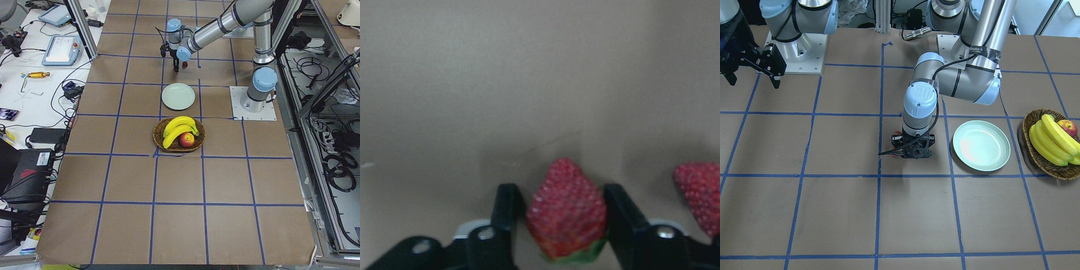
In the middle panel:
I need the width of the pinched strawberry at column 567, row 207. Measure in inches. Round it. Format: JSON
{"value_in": 1}

